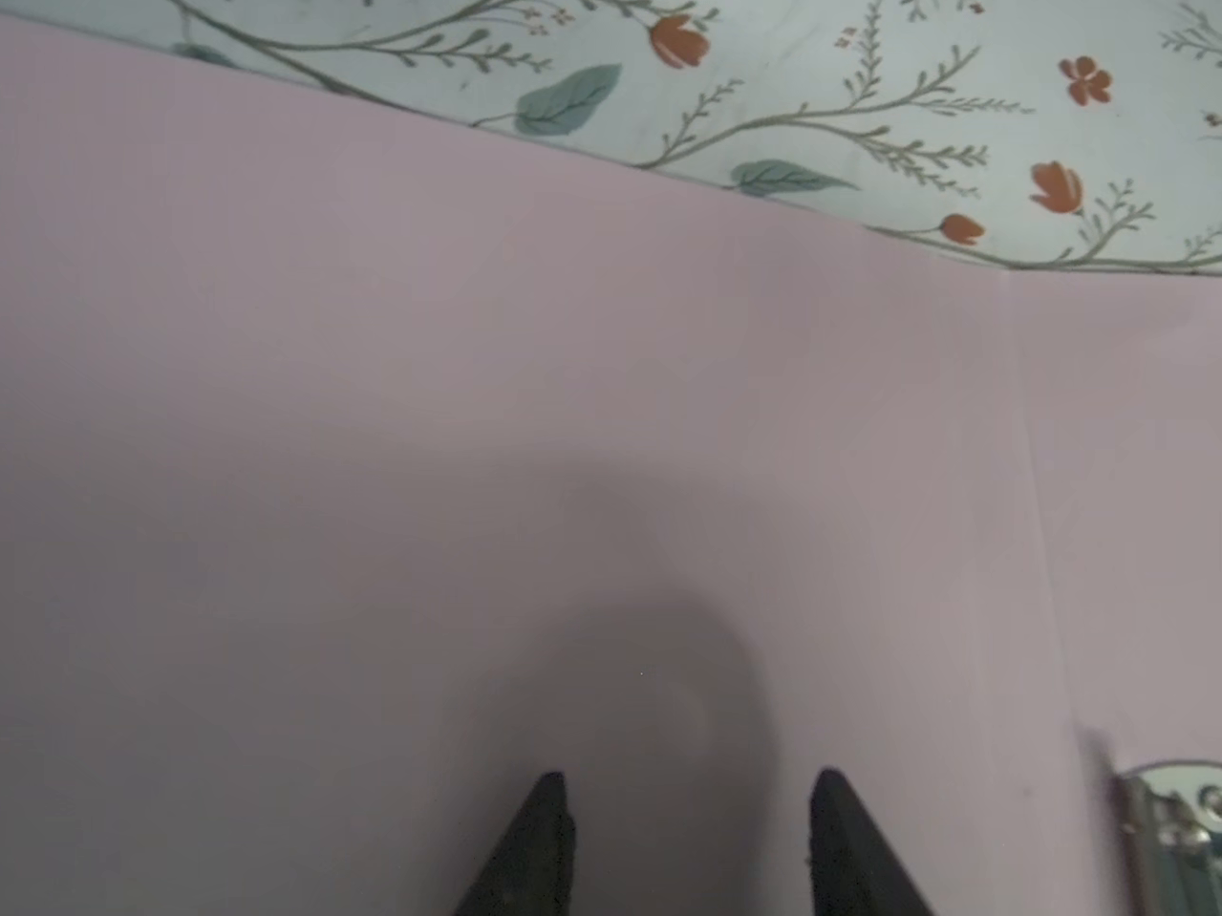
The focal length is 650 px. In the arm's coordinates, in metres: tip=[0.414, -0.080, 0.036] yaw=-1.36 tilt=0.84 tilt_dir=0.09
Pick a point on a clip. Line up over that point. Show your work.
Clip: at (1210, 881)
Going straight down, the gripper lands at: (667, 796)
Gap right in the image ≈ 0.099 m
Gap up in the image ≈ -0.015 m
Image right, in the arm's axes = (cos(yaw), sin(yaw)) = (cos(-1.36), sin(-1.36)) = (0.209, -0.978)
Image up, in the arm's axes = (-sin(yaw), cos(yaw)) = (0.978, 0.209)
Move = gap right × image right + gap up × image up = 0.099 × (0.209, -0.978) + (-0.015) × (0.978, 0.209) = (0.006, -0.100) m
New position = tip + move = (0.414, -0.080) + (0.006, -0.100) = (0.420, -0.180) m
Length of the move = √(0.006² + (-0.100)²) = 0.100 m
Lined up to begin with (within 0.02 m)? 0.100 ≥ 0.02, so no
